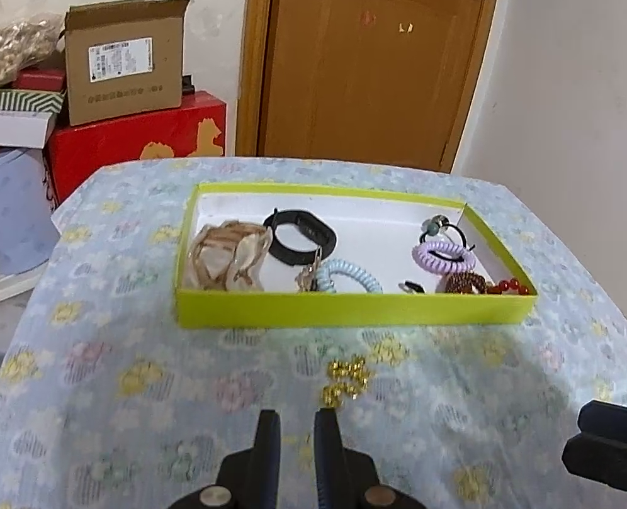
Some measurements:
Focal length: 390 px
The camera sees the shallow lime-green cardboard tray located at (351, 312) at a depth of 25.4 cm.
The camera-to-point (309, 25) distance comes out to 90.6 cm.
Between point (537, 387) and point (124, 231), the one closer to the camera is point (537, 387).
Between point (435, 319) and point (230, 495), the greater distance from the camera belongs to point (435, 319).
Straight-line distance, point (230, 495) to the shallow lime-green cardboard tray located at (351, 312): 19.0 cm.
